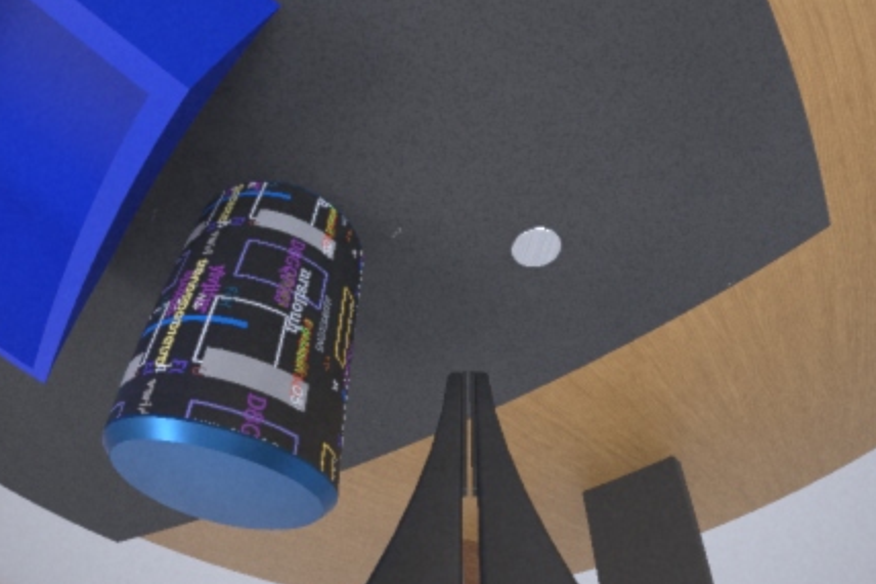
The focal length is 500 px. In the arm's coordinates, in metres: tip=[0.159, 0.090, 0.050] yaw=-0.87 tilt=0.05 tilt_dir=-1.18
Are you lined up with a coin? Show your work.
Coin: at (537, 246)
Where the gripper would land: (454, 186)
Gap right in the picture ≈ 0.035 m
Gap up in the picture ≈ -0.030 m
Picture right, in the arm's axes = (cos(yaw), sin(yaw)) = (cos(-0.87), sin(-0.87)) = (0.645, -0.764)
Picture up, in the arm's axes = (-sin(yaw), cos(yaw)) = (0.764, 0.645)
Move = gap right × picture right + gap up × picture up = 0.035 × (0.645, -0.764) + (-0.030) × (0.764, 0.645) = (0.000, -0.046) m
Goal = tip + move = (0.159, 0.090) + (0.000, -0.046) = (0.159, 0.044) m
Length of the move = √(0.000² + (-0.046)²) = 0.046 m
Lined up (within 0.02 m)? 0.046 ≥ 0.02, so no
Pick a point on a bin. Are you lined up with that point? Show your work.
Bin: at (9, 89)
Where the gripper would land: (454, 186)
Gap right in the picture ≈ -0.181 m
Gap up in the picture ≈ 0.071 m
Picture right, in the arm's axes = (cos(yaw), sin(yaw)) = (cos(-0.87), sin(-0.87)) = (0.645, -0.764)
Picture up, in the arm's axes = (-sin(yaw), cos(yaw)) = (0.764, 0.645)
Move = gap right × picture right + gap up × picture up = -0.181 × (0.645, -0.764) + 0.071 × (0.764, 0.645) = (-0.063, 0.184) m
Goal = tip + move = (0.159, 0.090) + (-0.063, 0.184) = (0.096, 0.274) m
Length of the move = √((-0.063)² + 0.184²) = 0.194 m
Lined up (within 0.02 m)? 0.194 ≥ 0.02, so no
